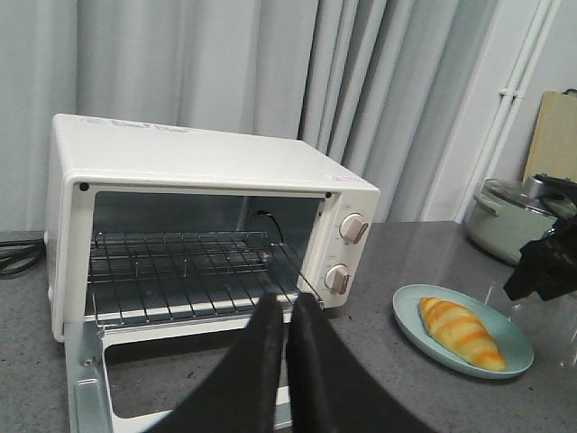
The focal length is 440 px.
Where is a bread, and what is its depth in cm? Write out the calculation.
Pixel: (452, 324)
Edge pixels: (452, 350), (474, 316)
Span in pixels = sqrt((474 - 452)^2 + (350 - 316)^2) = 40 px
Actual span ≈ 5.8 cm
Depth = focal length * actual span / span in pixels = 440 * 5.8 / 40 = 63.8 cm
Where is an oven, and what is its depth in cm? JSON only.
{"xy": [175, 225], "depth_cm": 65.5}
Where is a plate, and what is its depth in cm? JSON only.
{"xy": [516, 349], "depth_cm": 64.9}
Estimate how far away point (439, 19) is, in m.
0.898
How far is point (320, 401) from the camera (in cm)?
6.8
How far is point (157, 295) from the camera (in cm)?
51.7
